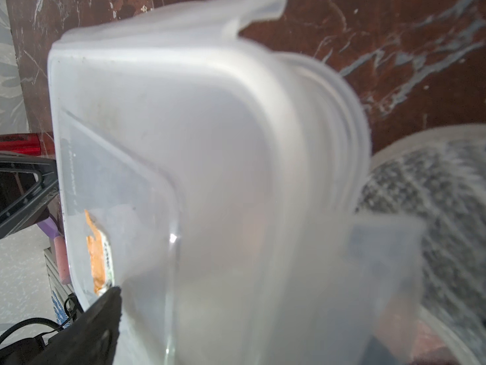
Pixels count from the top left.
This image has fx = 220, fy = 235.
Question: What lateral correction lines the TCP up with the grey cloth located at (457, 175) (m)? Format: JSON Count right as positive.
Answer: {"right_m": 0.090}

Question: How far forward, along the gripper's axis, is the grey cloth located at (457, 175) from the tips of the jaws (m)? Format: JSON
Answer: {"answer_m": 0.011}

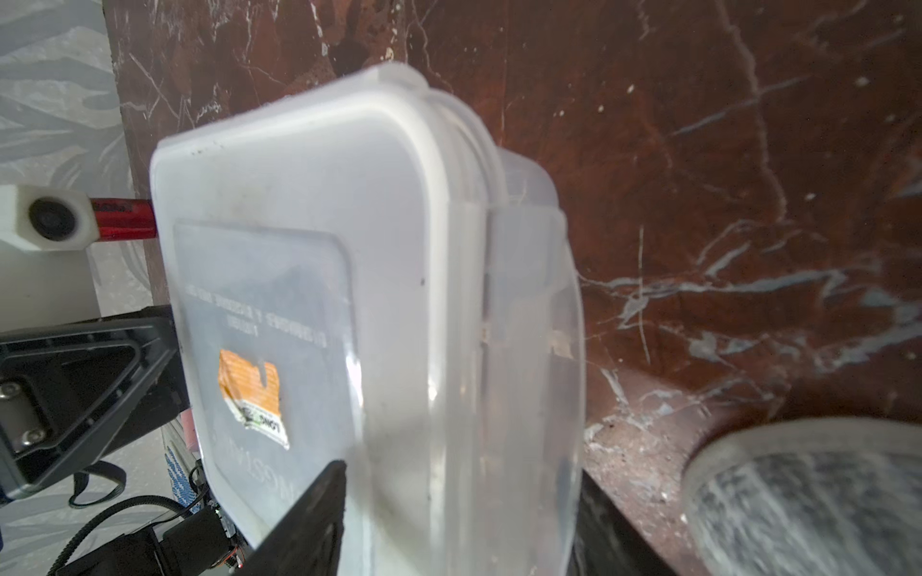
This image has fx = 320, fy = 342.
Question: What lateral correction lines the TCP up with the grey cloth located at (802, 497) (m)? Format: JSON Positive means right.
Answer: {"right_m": 0.091}

